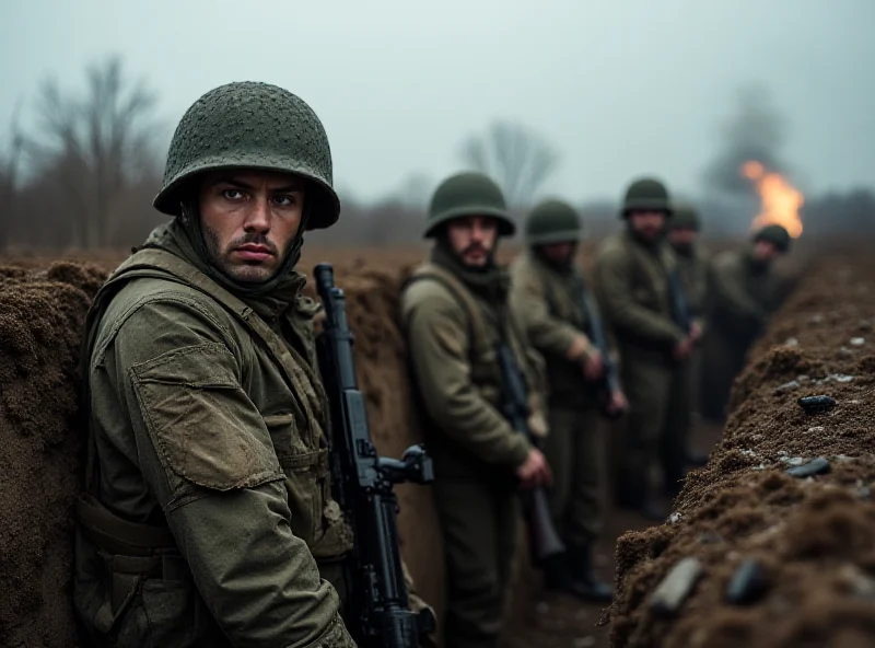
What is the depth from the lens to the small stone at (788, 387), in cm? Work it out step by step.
Edges: (773, 392), (800, 382)
Physical span across the view ≈ 10.9 cm
Span in pixels = √((800 − 773)² + (392 − 382)²) = 29 px
Focal length ≈ 820 px
Distance from the camera = focal length × physical span / span in pixels = 820 × 10.9 / 29 = 308.2 cm
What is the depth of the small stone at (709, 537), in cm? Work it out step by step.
Edges: (697, 538), (722, 538)
Physical span across the view ≈ 4.9 cm
Span in pixels = 722 − 697 = 25 px
Distance from the camera = focal length × physical span / span in pixels = 820 × 4.9 / 25 = 160.7 cm
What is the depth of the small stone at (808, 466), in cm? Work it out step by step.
Edges: (788, 474), (829, 463)
Physical span across the view ≈ 9.7 cm
Span in pixels = √((829 − 788)² + (474 − 463)²) = 42 px
Distance from the camera = focal length × physical span / span in pixels = 820 × 9.7 / 42 = 189.4 cm
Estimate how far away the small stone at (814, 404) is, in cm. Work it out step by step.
Edges: (799, 405), (835, 401)
Physical span across the view ≈ 11.7 cm
Span in pixels = √((835 − 799)² + (405 − 401)²) = 36 px
Distance from the camera = focal length × physical span / span in pixels = 820 × 11.7 / 36 = 266.5 cm
